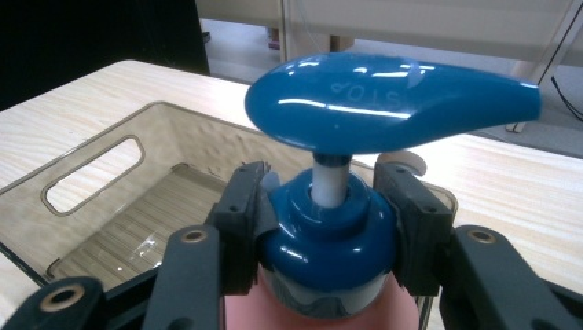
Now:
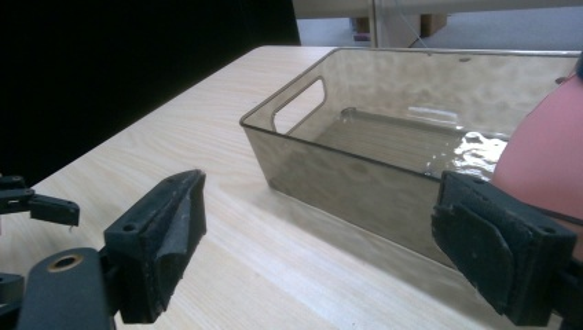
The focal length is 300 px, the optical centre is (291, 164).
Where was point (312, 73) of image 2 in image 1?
[115, 134]
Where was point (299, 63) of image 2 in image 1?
[157, 91]
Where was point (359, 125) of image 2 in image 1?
[185, 189]
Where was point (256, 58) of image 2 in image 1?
[112, 75]
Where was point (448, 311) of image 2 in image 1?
out of view
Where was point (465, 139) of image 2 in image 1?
hidden
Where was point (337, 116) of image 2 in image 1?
[165, 173]
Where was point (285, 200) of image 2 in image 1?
hidden
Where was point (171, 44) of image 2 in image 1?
[31, 30]
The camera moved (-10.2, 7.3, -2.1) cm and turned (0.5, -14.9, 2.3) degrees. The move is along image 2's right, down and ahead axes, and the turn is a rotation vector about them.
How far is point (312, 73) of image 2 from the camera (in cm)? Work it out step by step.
Match in image 1: (115, 134)
Lens distortion: small
Without the rotation = (115, 134) rotated by (-0.5, 14.9, -2.3) degrees = (207, 145)
Shift in x = 207 − 312 = -105 px
Pixels from centre = 207 − 291 = -84 px
Depth = (focal length × move right − pixels from centre × move ahead) / shift = (300 × (-10.2) − (-84) × (-2.1)) / (-105) = (-3060 − 176.4) / (-105) = -3236.4 / (-105) = 30.8 cm
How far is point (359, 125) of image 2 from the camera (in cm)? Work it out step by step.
Match in image 1: (185, 189)
Lens distortion: small
Without the rotation = (185, 189) rotated by (-0.5, 14.9, -2.3) degrees = (268, 193)
Shift in x = 268 − 359 = -91 px
Pixels from centre = 268 − 291 = -23 px
Depth = (focal length × move right − pixels from centre × move ahead) / shift = (300 × (-10.2) − (-23) × (-2.1)) / (-91) = (-3060 − 48.3) / (-91) = -3108.3 / (-91) = 34.2 cm
